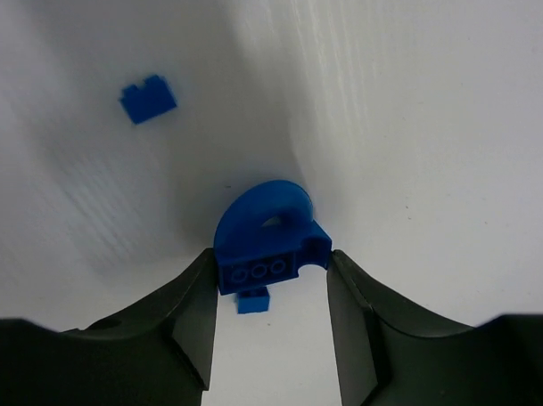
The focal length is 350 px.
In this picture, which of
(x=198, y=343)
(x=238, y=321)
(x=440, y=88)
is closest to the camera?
(x=198, y=343)

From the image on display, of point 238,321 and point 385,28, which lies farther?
point 238,321

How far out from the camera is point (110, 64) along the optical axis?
0.111 m

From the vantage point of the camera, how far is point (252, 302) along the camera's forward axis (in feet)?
0.551

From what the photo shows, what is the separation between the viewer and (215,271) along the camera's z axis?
0.133 metres

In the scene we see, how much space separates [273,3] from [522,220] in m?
0.184

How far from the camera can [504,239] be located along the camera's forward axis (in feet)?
0.663

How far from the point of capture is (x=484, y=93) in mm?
151

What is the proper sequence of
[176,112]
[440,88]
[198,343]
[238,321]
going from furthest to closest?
[238,321] → [440,88] → [176,112] → [198,343]

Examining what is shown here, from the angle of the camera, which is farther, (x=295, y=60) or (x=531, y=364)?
(x=295, y=60)

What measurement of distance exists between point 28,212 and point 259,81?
9.5 centimetres

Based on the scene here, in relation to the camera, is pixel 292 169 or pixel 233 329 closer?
pixel 292 169

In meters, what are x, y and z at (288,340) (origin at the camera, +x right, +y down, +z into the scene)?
(0.010, 0.078, 0.196)

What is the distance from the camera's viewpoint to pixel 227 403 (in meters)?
0.210

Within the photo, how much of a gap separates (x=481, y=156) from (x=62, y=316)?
8.13 inches

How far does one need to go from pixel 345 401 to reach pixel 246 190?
3.31 inches

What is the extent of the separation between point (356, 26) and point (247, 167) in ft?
0.214

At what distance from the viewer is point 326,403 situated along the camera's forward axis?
9.37 inches

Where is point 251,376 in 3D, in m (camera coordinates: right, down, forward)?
(-0.011, 0.101, 0.203)

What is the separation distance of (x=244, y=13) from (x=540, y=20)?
0.403 ft

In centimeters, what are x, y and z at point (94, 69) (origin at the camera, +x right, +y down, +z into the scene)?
(-5.5, -4.2, 11.1)

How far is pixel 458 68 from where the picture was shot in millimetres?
142

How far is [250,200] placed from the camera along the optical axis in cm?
13.9
